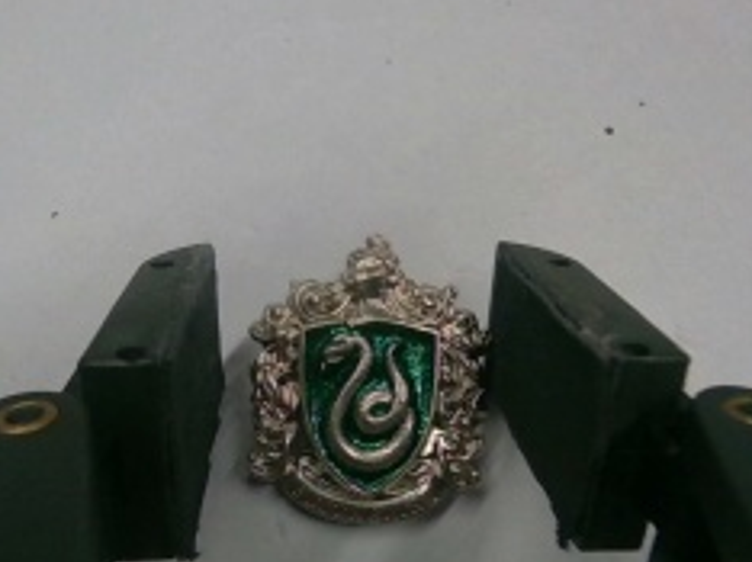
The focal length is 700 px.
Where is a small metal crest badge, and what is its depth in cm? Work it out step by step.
Location: (367, 367)
Opposite edges: (369, 239), (369, 521)
Apparent span = 521 - 239 = 282 px
Physical span ≈ 3.9 cm
Depth = focal length × physical span / apparent span = 700 × 3.9 / 282 = 9.7 cm
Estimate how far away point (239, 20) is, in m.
0.142
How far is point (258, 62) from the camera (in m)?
0.137
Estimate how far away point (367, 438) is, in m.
0.097
